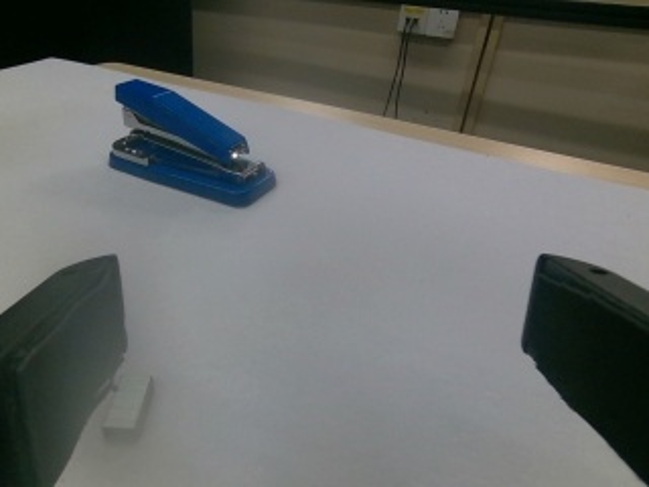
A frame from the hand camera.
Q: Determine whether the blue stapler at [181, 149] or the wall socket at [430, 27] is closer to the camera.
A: Going with the blue stapler.
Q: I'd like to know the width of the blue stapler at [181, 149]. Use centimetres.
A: 5.9 cm wide.
